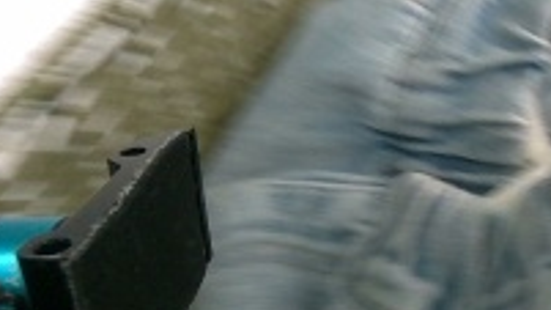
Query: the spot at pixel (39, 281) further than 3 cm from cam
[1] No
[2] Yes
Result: 2
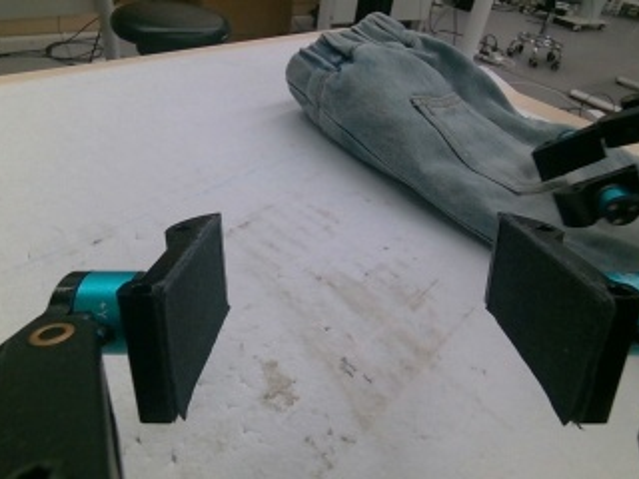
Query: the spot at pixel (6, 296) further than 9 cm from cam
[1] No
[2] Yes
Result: 2
